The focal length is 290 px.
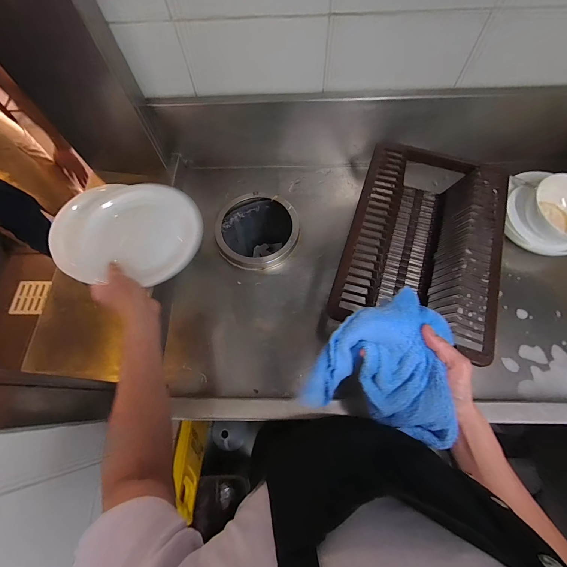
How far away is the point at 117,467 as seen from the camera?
0.370 m

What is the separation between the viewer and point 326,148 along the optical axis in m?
0.827

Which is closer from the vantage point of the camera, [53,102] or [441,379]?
[441,379]

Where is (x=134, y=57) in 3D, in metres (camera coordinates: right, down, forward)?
(-0.313, -0.475, 0.601)

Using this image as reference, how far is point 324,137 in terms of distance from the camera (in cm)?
81.0

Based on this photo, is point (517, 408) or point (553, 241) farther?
point (553, 241)

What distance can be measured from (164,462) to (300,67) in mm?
799

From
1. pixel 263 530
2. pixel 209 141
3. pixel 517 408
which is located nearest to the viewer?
pixel 263 530

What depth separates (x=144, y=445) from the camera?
38.7 centimetres

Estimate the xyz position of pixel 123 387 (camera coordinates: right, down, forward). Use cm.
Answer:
(-22.9, 14.9, 40.8)

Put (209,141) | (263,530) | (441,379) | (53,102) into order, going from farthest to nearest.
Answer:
(209,141)
(53,102)
(441,379)
(263,530)

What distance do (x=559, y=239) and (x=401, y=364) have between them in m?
0.590

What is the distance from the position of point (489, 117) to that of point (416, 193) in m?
0.568

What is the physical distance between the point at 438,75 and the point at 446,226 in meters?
0.341

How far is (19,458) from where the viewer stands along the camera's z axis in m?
0.372

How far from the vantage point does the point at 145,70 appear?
0.629 meters

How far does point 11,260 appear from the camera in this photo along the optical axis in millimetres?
1726

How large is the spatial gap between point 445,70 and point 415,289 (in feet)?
1.632

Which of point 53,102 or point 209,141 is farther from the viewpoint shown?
point 209,141

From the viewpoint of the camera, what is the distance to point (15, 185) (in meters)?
0.970

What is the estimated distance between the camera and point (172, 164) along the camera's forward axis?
0.815m

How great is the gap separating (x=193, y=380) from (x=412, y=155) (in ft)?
2.458

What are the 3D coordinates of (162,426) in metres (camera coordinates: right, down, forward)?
(-0.175, 0.206, 0.413)
